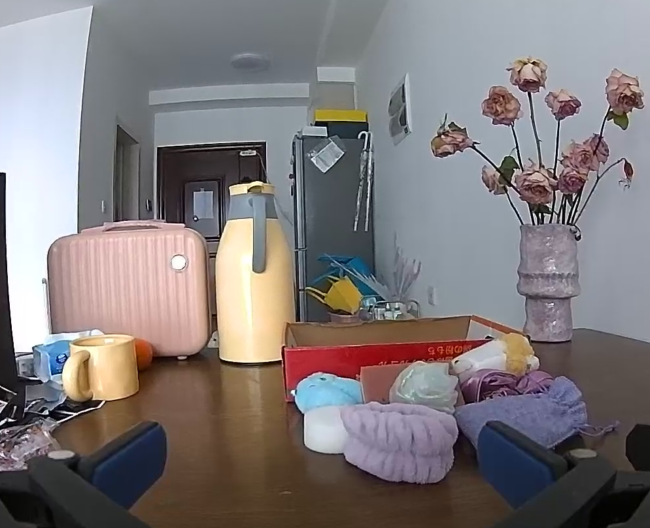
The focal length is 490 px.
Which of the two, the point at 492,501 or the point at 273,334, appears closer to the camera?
the point at 492,501

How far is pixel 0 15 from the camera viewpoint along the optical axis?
8.417ft

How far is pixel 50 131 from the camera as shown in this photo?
2785mm

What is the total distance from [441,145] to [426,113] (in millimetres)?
1628

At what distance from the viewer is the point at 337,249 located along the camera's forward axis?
3.56 meters

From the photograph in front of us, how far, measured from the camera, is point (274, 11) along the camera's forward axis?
3217 millimetres

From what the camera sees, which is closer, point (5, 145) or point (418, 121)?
point (418, 121)

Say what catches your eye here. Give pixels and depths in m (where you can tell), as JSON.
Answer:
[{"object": "red cardboard box", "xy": [379, 355]}, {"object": "wooden table", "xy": [229, 455], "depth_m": 0.427}, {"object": "lilac terry headband", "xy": [400, 441], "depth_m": 0.365}]

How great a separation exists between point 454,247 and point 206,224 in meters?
3.63

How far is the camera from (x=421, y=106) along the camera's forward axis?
2394 millimetres

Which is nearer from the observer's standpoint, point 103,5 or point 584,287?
point 584,287

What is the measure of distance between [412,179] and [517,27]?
133.0cm

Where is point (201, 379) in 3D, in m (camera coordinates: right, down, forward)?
(-0.188, 0.174, 0.716)

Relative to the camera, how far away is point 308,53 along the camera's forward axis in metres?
4.03

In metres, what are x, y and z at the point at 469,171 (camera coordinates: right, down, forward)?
(0.573, -0.374, 1.867)

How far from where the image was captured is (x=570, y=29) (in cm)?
106.6

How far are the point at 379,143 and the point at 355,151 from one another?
10.42 inches

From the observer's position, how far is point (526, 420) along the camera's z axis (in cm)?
40.0
